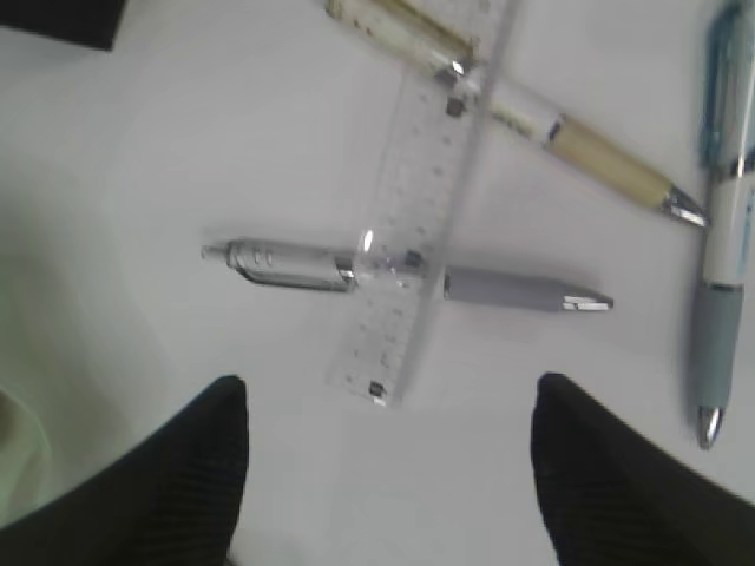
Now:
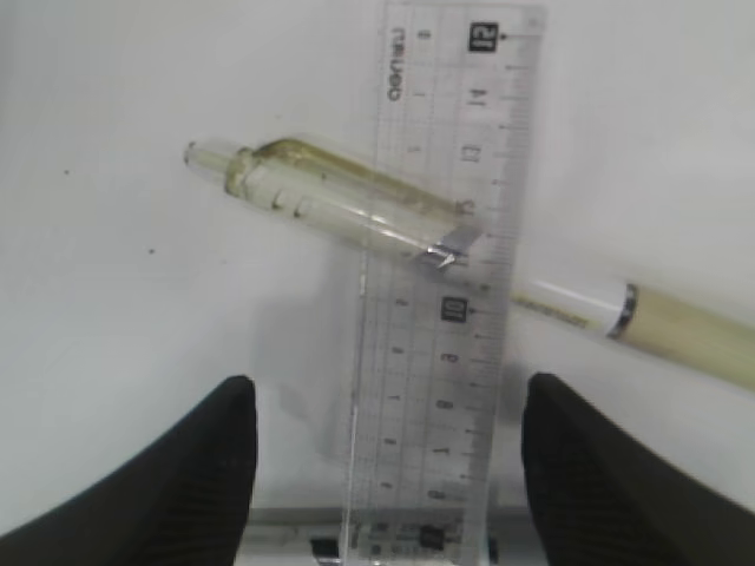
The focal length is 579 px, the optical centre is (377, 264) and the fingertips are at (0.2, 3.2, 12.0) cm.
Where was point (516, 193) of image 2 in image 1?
[506, 40]
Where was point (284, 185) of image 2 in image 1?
[364, 10]
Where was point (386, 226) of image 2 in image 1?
[424, 46]
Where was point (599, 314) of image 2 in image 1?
[539, 127]
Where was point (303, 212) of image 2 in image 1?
[373, 30]
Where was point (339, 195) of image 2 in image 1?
[398, 23]
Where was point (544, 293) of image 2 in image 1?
[509, 109]
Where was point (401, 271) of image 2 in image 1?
[427, 83]
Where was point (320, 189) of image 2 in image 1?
[387, 17]
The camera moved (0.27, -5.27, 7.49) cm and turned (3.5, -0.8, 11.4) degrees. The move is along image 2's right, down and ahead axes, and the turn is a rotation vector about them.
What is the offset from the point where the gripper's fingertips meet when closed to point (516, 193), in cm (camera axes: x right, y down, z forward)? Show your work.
Match in image 1: (506, 40)
Lens distortion: small
Without the rotation = (506, 40) rotated by (-3.5, 0.8, -11.4) degrees = (469, 58)
Shift in y = 58 − 193 = -135 px
Pixels from centre = 58 − 264 = -206 px
Depth = (focal length × move down − pixels from centre × move ahead) ÷ shift = (579 × (-5.27) − (-206) × 7.49) ÷ (-135) = (-3051.33 − (-1542.94)) ÷ (-135) = -1508.39 ÷ (-135) = 11.2 cm
Right of the camera = (x − centre x) × depth ÷ focal length = (516 − 377) × 11.2 ÷ 579 = 2.7 cm
Down from the camera = (y − centre y) × depth ÷ focal length = (193 − 264) × 11.2 ÷ 579 = -1.4 cm
Offset = (right, down, depth) − fingertips = (2.7, -1.4, 11.2) − (0.2, 3.2, 12.0) = (2.5, -4.6, -0.8) cm
Between the fingers? no
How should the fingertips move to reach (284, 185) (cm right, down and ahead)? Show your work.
Match in image 1: (364, 10)
Lens distortion: small
Without the rotation = (364, 10) rotated by (-3.5, 0.8, -11.4) degrees = (327, 58)
Shift in y = 58 − 185 = -127 px
Pixels from centre = 58 − 264 = -206 px
Depth = (focal length × move down − pixels from centre × move ahead) ÷ shift = (579 × (-5.27) − (-206) × 7.49) ÷ (-127) = (-3051.33 − (-1542.94)) ÷ (-127) = -1508.39 ÷ (-127) = 11.9 cm
Right of the camera = (x − centre x) × depth ÷ focal length = (284 − 377) × 11.9 ÷ 579 = -1.9 cm
Down from the camera = (y − centre y) × depth ÷ focal length = (185 − 264) × 11.9 ÷ 579 = -1.6 cm
Offset = (right, down, depth) − fingertips = (-1.9, -1.6, 11.9) − (0.2, 3.2, 12.0) = (-2.1, -4.8, -0.1) cm
Between the fingers? no
